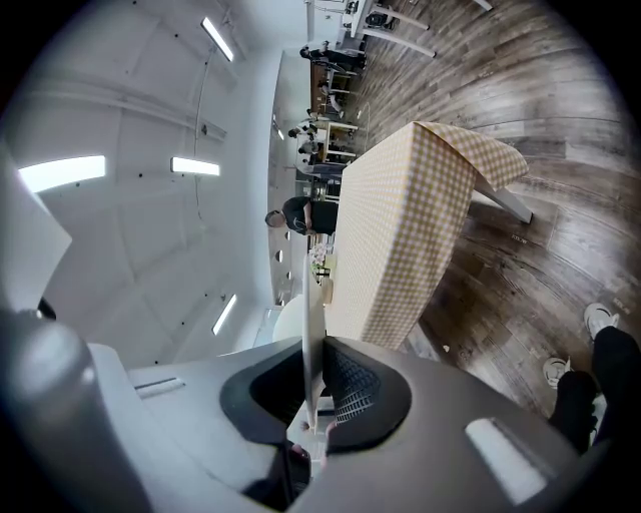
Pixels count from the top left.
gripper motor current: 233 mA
> between pixel (186, 264) and pixel (389, 287) which is further from camera
Pixel (186, 264)
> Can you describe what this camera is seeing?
A fisheye view, turned on its side, shows a gripper in front of a table with a yellow and white checkered cloth, in a white-walled room with a wood-look floor and several people further back.
> Which object lies further away from the lens, pixel (220, 157) or the table at (402, 220)?
Pixel (220, 157)
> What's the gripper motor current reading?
233 mA
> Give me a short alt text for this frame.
Sideways fisheye view of a room with a table under a checkered cloth and people in the background.
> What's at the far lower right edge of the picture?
someone's legs in dark pants and light shoes
